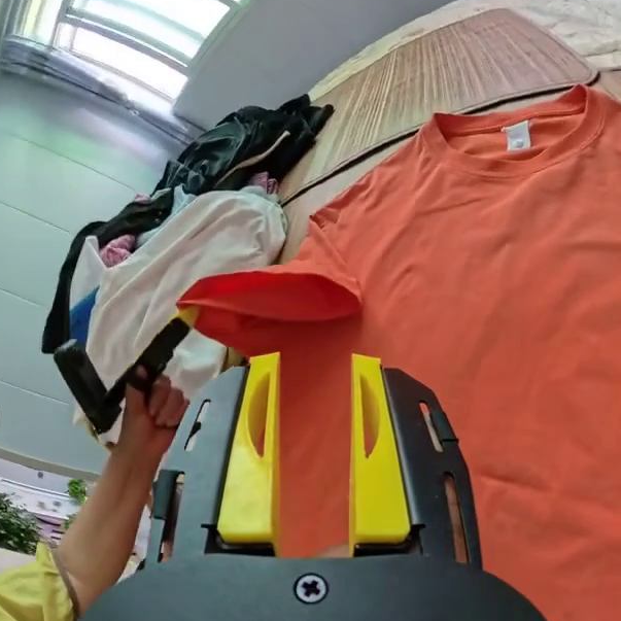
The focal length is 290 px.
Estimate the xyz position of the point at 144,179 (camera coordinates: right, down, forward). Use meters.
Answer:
(-1.431, -1.205, 2.200)

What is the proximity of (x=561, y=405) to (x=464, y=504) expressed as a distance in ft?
0.506

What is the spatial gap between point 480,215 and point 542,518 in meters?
0.272

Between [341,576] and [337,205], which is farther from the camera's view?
[337,205]

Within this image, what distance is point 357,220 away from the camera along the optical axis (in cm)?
40.7

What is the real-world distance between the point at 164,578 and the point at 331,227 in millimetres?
464

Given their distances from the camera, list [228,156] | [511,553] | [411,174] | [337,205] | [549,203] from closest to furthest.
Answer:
[511,553]
[549,203]
[411,174]
[337,205]
[228,156]

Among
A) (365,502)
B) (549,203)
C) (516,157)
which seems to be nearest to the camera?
(365,502)

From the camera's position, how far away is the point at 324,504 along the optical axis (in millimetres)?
236

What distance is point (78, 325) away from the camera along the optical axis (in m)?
0.570

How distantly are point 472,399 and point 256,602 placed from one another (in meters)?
0.209

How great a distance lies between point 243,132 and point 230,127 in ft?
0.293

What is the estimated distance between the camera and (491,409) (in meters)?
0.176

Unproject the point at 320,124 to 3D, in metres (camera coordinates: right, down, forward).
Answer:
(0.025, -0.547, 0.761)

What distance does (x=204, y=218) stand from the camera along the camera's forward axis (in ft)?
1.852

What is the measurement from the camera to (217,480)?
63 millimetres

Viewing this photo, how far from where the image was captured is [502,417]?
0.548 ft

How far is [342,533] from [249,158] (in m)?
0.824

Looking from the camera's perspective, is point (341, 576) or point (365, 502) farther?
point (365, 502)

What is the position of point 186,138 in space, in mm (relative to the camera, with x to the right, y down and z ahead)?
(-1089, -1586, 2261)

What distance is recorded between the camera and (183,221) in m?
0.573

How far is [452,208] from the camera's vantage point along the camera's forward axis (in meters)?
0.292

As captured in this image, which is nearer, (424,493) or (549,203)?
(424,493)
